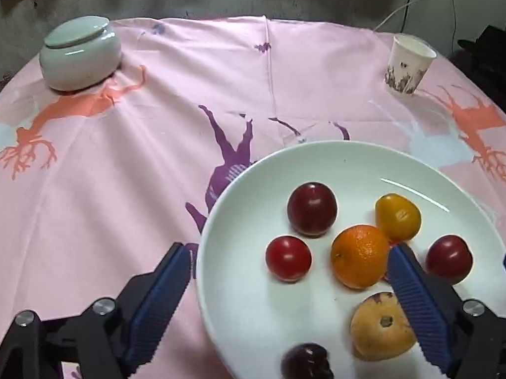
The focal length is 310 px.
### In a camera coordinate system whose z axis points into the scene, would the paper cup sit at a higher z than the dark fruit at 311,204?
yes

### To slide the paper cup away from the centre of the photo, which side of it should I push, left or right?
left

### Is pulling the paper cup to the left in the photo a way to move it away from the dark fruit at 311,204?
no

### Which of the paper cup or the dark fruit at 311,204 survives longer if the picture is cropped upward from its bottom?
the paper cup

